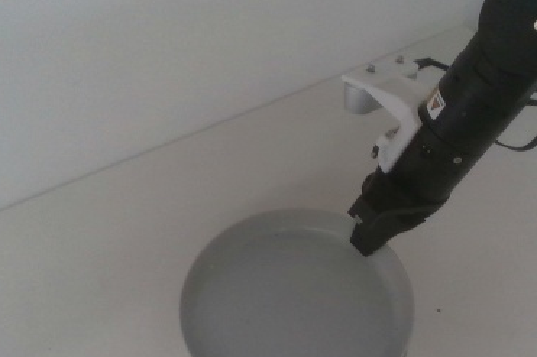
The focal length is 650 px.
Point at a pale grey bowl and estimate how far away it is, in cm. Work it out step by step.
Location: (290, 310)
Edges: (180, 316), (413, 316)
Span in pixels = 413 - 180 = 233 px
Actual span ≈ 19.7 cm
Distance from the camera = focal length * actual span / span in pixels = 650 * 19.7 / 233 = 55.0 cm
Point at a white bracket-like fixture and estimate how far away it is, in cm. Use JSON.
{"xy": [382, 91], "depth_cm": 46.6}
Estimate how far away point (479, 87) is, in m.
0.397
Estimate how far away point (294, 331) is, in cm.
55.8
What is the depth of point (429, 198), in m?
0.471
